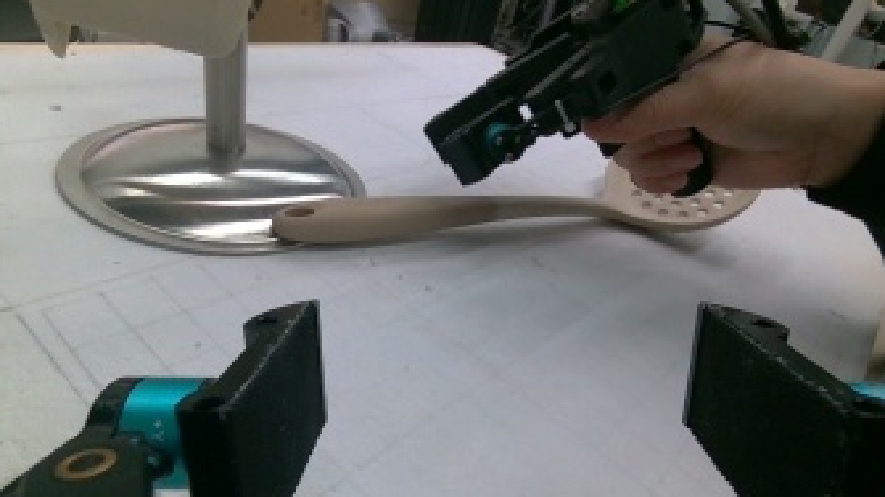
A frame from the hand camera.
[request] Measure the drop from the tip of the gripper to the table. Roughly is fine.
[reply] I'd estimate 0.08m.
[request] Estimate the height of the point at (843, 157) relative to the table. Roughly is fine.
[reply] It's 0.09m up.
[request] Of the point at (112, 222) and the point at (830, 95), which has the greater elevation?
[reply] It's the point at (830, 95).
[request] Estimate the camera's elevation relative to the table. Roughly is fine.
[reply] The camera is at 0.15m.
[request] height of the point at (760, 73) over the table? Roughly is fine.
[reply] It's 0.12m up.
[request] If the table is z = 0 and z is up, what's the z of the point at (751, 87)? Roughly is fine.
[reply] It's 0.11m up.
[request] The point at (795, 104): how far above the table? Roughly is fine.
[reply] Its height is 0.11m.
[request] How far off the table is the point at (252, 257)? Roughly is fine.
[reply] It's 0.00m up.
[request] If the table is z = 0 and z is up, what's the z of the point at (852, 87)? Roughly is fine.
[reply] It's 0.12m up.
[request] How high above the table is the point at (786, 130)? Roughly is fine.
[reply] It's 0.10m up.
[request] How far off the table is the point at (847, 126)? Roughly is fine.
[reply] It's 0.11m up.
